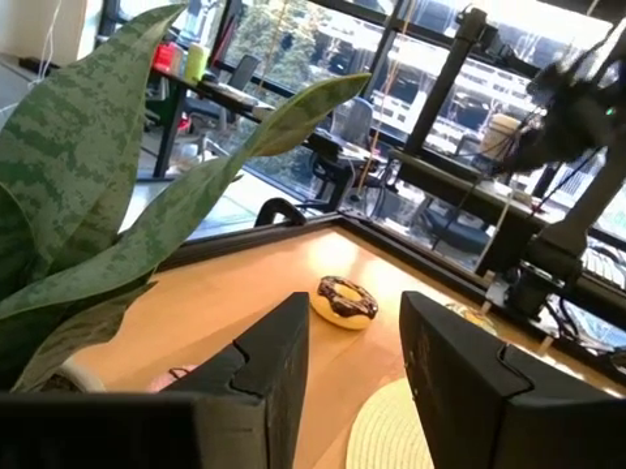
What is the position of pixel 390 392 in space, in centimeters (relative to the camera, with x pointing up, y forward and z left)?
(-15.3, 40.3, -7.5)

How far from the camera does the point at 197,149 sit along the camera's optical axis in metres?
4.557

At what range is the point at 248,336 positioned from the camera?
0.253ft

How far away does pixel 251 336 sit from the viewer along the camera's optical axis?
77 mm

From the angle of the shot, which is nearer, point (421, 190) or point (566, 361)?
point (566, 361)

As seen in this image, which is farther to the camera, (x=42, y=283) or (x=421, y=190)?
(x=421, y=190)

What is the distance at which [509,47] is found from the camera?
3.892ft

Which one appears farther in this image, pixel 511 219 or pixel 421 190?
pixel 421 190

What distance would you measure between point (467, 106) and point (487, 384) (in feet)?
9.781

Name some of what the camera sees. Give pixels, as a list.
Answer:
- pink donut (172, 377)

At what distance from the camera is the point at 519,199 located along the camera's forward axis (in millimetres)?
1127

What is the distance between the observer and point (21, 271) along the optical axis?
0.130m

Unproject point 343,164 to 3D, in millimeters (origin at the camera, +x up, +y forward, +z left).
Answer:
(366, 2228, -162)

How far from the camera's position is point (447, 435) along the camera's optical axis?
0.077 meters

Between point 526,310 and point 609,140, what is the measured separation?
337 millimetres

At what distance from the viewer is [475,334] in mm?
79

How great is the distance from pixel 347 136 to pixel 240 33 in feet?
5.872
